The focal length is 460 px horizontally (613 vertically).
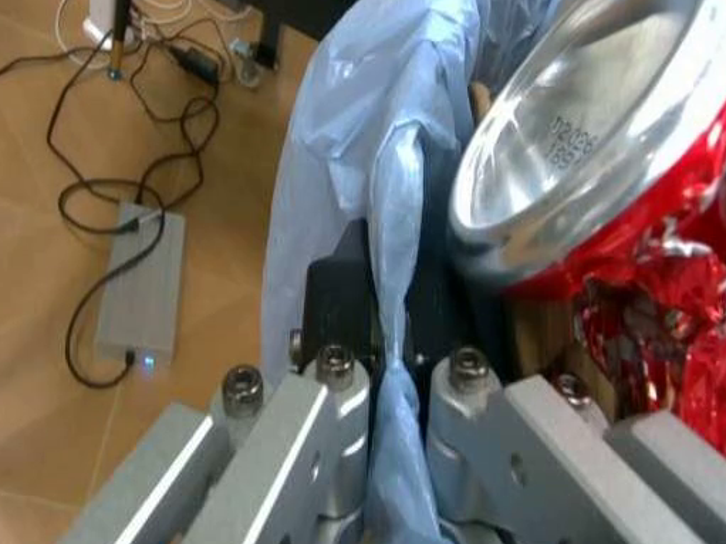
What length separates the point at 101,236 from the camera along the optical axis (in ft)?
2.960

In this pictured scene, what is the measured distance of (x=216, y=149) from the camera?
114.8cm

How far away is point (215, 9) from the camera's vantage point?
4.565ft

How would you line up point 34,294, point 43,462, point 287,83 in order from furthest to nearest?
1. point 287,83
2. point 34,294
3. point 43,462

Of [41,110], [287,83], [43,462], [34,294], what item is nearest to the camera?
[43,462]

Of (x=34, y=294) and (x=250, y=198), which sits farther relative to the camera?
(x=250, y=198)

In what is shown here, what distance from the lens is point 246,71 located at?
1274 mm

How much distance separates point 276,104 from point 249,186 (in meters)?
0.284

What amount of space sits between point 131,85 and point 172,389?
24.85 inches

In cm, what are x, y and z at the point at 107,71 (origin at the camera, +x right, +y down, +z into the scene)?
(-64.4, -37.7, 109.6)

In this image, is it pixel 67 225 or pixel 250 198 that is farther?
pixel 250 198

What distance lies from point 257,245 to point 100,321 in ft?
1.213

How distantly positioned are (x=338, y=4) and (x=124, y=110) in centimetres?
103.3

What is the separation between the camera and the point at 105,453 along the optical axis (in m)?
0.740

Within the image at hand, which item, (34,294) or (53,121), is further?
(53,121)

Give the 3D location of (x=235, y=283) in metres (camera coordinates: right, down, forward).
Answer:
(-0.284, 0.019, 0.997)

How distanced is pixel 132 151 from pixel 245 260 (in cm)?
32.8

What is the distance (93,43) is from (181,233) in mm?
512

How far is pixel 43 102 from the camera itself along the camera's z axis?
0.974 meters

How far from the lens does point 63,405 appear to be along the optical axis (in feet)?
2.433

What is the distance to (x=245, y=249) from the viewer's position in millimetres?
1052

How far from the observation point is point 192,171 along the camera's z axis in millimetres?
1085

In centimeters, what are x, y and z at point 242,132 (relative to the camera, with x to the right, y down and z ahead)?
(-33.1, -28.3, 121.9)
